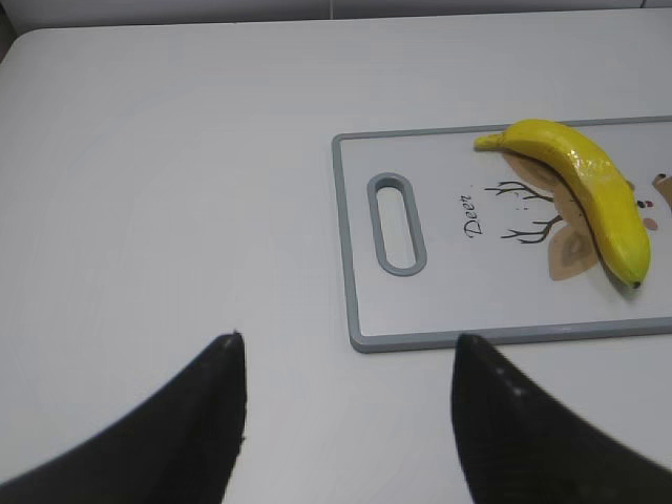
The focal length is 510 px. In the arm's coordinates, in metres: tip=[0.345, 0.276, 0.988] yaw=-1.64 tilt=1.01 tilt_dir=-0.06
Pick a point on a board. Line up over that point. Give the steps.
Board: at (357, 316)
Where the gripper would land: below the picture
Gap right in the picture ≈ 0.010 m
Gap up in the picture ≈ 0.137 m
Picture right, in the arm's axes = (cos(yaw), sin(yaw)) = (cos(-1.64), sin(-1.64)) = (-0.069, -0.998)
Picture up, in the arm's axes = (-sin(yaw), cos(yaw)) = (0.998, -0.069)
Move = gap right × picture right + gap up × picture up = 0.010 × (-0.069, -0.998) + 0.137 × (0.998, -0.069) = (0.136, -0.019) m
Goal = tip + move = (0.345, 0.276) + (0.136, -0.019) = (0.481, 0.257) m
Distance to move = √(0.136² + (-0.019)²) = 0.137 m
Lined up before the move (within 0.02 m)? 0.137 ≥ 0.02, so no
